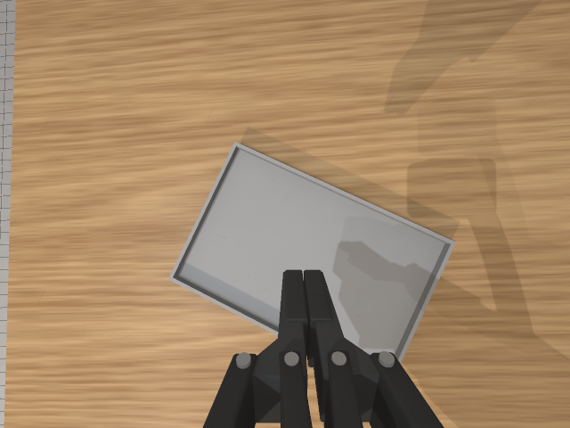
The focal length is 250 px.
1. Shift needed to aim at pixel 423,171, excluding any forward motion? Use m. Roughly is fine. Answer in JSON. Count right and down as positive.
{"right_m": 0.12, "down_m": -0.03}
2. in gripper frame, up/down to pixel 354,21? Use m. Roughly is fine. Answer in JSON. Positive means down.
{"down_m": -0.16}
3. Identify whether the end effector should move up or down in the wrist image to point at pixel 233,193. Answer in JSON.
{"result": "up"}
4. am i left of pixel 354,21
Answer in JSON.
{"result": true}
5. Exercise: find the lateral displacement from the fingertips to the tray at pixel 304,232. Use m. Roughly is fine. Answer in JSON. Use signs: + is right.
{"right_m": 0.01}
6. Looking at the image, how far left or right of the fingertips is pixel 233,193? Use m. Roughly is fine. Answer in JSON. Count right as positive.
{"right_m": -0.06}
